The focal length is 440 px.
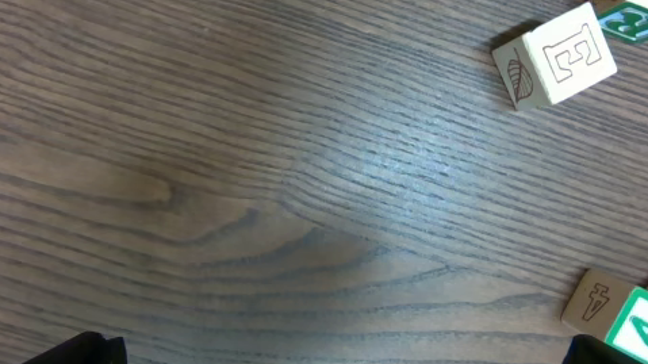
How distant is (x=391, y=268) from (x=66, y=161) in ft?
0.50

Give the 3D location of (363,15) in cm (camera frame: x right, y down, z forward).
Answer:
(1.7, -7.4, 19.9)

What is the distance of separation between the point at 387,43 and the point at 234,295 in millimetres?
134

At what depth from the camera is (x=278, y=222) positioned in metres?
0.20

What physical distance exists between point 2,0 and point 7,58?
24 millimetres

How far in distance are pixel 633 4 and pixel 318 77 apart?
0.13 m

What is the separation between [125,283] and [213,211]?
0.05 meters

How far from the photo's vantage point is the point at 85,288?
196 mm

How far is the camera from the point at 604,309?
0.617 ft

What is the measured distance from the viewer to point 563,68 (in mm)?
174

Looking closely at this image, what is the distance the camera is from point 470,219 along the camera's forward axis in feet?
0.67

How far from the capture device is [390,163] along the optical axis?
0.20m

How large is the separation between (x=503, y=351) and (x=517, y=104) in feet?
0.39

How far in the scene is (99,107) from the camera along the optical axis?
0.633 feet

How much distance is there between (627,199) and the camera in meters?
0.21

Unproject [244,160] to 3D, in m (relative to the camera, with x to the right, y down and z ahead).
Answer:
(-0.036, -0.009, 0.198)

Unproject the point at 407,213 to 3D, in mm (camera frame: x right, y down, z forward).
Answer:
(39, 15, 203)

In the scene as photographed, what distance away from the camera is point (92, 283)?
0.642ft
